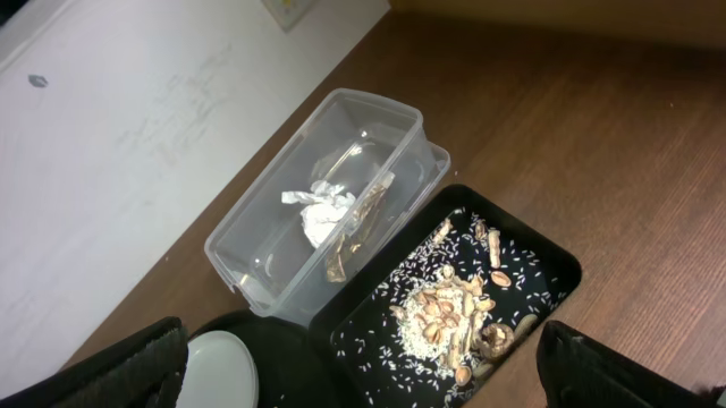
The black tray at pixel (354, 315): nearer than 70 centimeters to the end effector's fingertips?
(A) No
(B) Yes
(B)
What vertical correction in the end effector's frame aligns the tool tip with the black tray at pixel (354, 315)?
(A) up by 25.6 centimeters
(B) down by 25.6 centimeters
(B)
